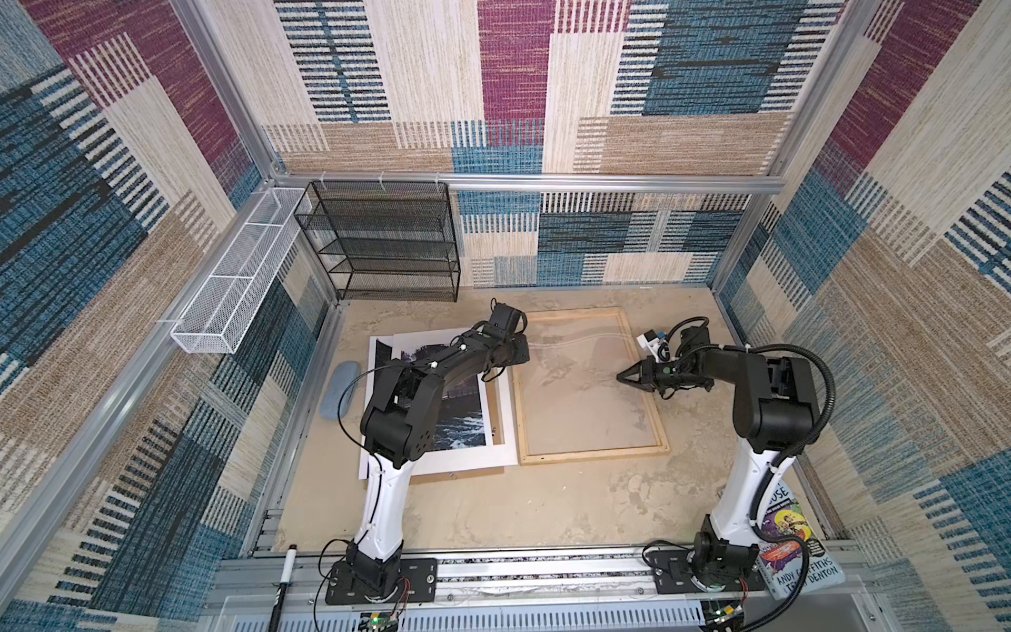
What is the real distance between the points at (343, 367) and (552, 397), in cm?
54.3
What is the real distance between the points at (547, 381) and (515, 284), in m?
0.373
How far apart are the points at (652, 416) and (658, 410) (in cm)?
2.4
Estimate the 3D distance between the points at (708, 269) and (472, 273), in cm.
73.3
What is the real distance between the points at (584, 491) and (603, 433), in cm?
14.3
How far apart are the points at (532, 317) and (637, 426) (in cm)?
44.3
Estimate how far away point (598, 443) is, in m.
0.924
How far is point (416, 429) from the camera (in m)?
0.556
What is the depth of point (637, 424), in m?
0.953
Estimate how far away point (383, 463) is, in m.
0.580
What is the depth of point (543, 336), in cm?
112.0
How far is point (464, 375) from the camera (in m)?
0.697
